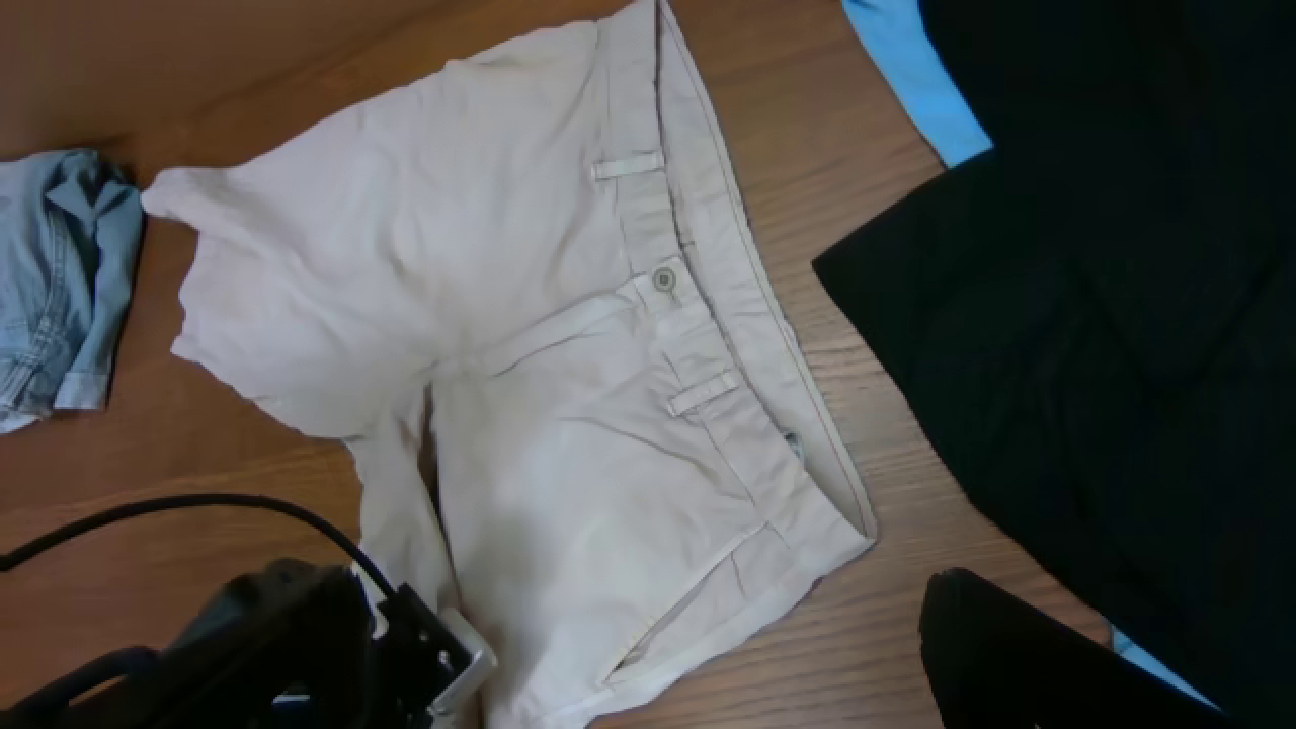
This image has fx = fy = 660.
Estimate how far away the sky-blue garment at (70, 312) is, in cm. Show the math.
Real size ≈ 24.8 cm
Endpoints: (70, 150), (70, 408)
Size in the image = 408 - 150 = 258 px
Distance from the camera = focal length × real size / size in the image = 660 × 24.8 / 258 = 63.4 cm
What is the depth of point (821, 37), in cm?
46.9
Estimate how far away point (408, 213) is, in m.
0.560
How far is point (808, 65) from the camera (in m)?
0.469
